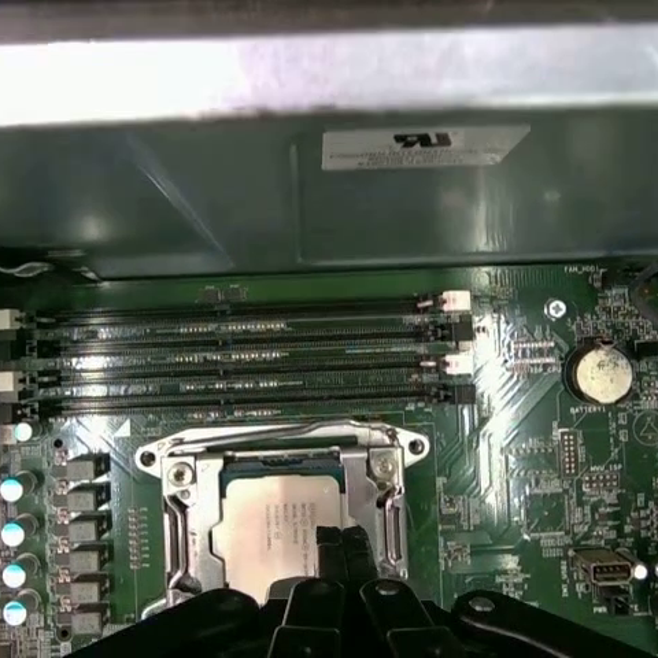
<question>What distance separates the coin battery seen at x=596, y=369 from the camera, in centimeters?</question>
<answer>18.7 cm</answer>
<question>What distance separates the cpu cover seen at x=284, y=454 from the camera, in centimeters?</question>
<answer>18.5 cm</answer>
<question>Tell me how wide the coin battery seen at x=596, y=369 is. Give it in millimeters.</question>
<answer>23 mm</answer>
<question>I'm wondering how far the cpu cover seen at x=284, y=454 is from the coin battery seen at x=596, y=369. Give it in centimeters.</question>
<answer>11.2 cm</answer>
